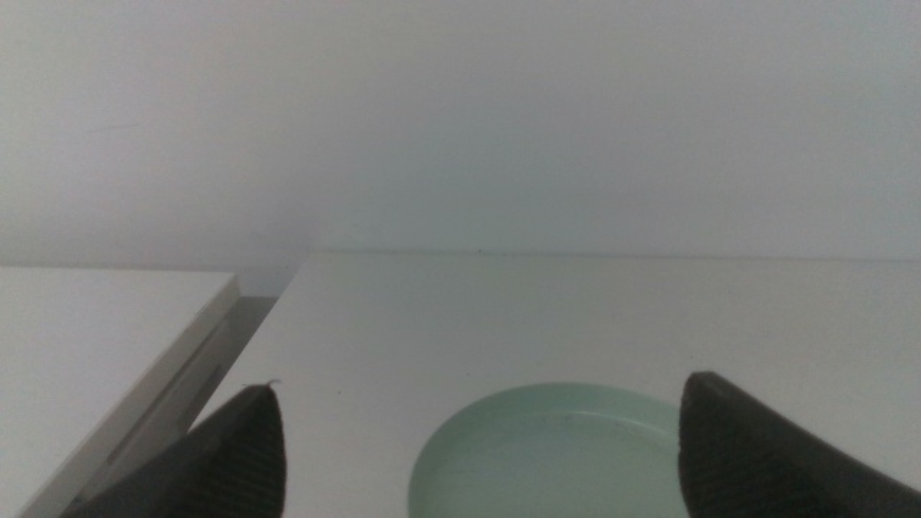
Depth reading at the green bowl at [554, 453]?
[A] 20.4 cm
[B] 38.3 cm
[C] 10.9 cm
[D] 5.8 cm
B
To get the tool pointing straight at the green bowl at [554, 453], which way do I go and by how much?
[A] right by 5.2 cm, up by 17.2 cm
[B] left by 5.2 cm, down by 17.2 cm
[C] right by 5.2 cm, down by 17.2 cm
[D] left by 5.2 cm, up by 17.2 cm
C
